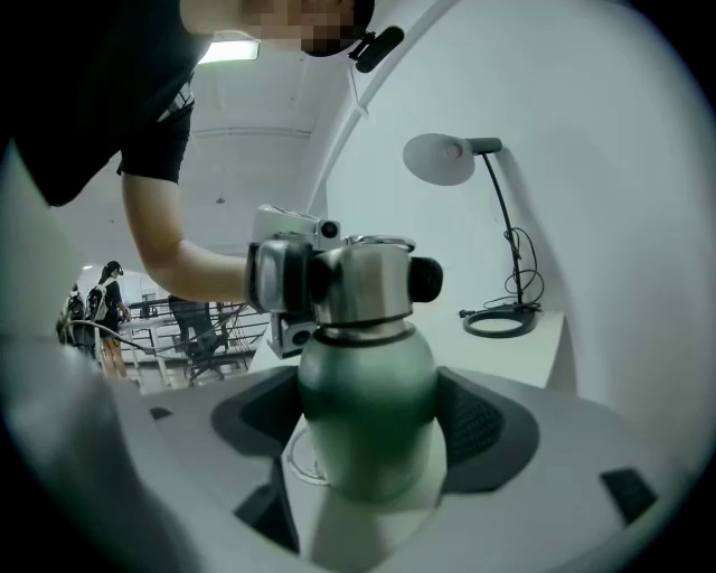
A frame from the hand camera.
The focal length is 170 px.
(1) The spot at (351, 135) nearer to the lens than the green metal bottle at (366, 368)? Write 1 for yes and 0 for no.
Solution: 0
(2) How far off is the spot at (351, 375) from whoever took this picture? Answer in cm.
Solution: 7 cm
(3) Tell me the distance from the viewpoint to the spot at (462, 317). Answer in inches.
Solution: 16 in
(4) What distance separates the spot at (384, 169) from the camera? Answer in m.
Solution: 0.85 m
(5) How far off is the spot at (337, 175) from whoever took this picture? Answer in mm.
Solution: 1570 mm
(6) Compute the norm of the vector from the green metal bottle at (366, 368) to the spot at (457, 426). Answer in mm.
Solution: 63 mm
